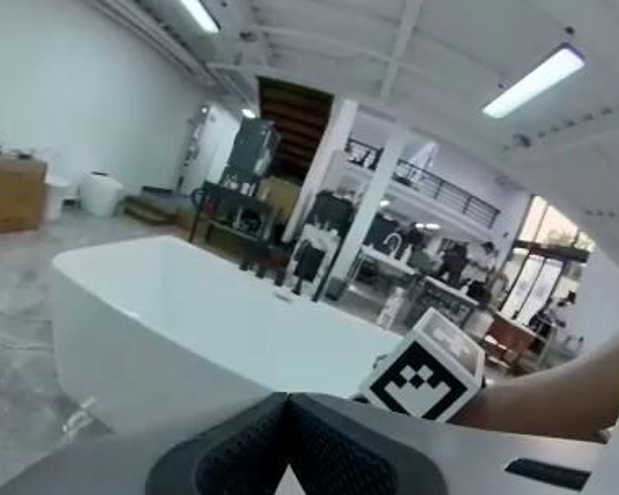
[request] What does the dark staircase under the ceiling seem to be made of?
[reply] The staircase seems to be made of wood.
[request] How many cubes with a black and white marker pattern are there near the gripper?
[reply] There is one cube with a black and white marker pattern.
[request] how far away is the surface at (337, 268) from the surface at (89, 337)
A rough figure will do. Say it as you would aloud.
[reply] Ten feet
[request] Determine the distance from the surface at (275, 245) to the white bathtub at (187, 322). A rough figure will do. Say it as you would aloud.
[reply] Eight feet
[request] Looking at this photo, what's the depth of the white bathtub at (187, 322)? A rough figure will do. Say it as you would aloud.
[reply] Four feet
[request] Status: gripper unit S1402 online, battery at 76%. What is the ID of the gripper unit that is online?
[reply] S1402
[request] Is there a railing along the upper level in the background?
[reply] Yes, there is.
